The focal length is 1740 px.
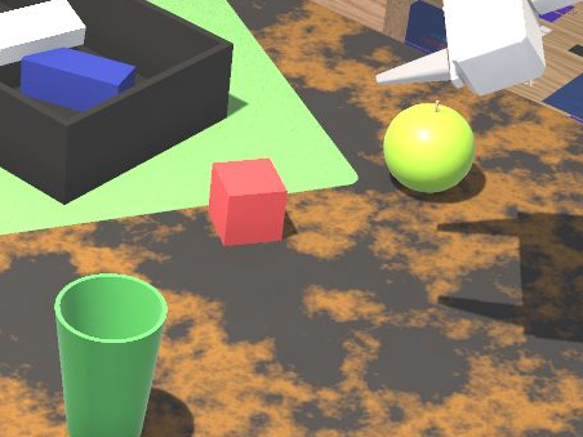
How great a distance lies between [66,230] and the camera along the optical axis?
1.366m

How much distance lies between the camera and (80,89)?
1.495 metres

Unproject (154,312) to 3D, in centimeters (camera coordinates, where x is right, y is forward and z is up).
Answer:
(-9.1, 114.5, -6.2)

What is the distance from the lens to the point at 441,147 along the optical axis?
1.418 meters

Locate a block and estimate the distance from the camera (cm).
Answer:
(74, 77), 149.1 cm

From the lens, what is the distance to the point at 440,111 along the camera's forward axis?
1436 mm

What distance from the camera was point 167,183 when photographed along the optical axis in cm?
143.3

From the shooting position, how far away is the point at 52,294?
1296mm

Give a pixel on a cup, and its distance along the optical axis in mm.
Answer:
(105, 365), 1107 mm

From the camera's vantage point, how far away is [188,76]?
145.3cm

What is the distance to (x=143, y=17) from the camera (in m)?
1.534

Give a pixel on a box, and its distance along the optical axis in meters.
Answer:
(31,31), 1.502 meters
